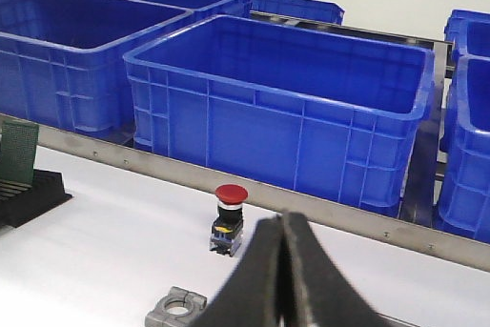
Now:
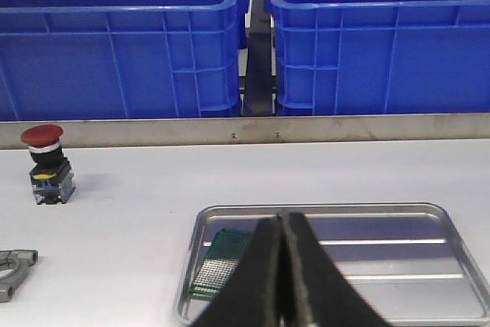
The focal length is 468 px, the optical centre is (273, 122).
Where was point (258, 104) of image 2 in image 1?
[418, 211]
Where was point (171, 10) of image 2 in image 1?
[361, 111]
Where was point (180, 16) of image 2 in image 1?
[368, 117]
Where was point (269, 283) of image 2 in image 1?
on the gripper
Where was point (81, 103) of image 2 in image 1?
[259, 166]
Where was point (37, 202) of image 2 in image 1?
[210, 248]
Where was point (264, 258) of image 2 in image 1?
on the gripper
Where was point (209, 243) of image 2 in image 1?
out of view
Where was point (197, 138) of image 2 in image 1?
[351, 226]
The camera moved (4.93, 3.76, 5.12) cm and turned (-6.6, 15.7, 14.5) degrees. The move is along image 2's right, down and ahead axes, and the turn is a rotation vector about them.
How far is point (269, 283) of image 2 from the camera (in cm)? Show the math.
Same point in image 1: it moves with the camera, so can't triangulate
Depth by eye ≈ 8.2 cm
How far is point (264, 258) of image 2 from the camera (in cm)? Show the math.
Same point in image 1: it moves with the camera, so can't triangulate
Depth by eye ≈ 9.1 cm
